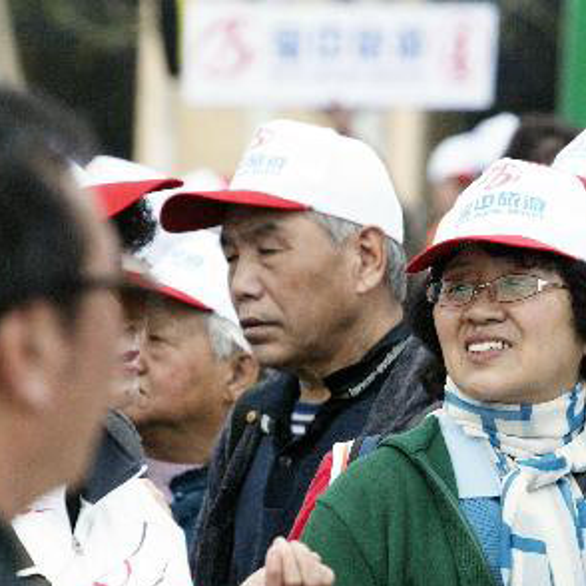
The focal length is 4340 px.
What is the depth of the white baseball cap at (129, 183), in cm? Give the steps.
Opposite edges: (106, 213), (181, 179)
True size ≈ 16.1 cm
Size in pixels = √((181 − 106)² + (213 − 179)²) = 82 px
Depth = focal length × true size / size in pixels = 4340 × 16.1 / 82 = 852.1 cm
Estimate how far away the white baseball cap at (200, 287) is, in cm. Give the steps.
Opposite edges: (207, 230), (245, 350)
True size ≈ 32.2 cm
Size in pixels = √((245 − 207)² + (350 − 230)²) = 126 px
Depth = focal length × true size / size in pixels = 4340 × 32.2 / 126 = 1109.1 cm
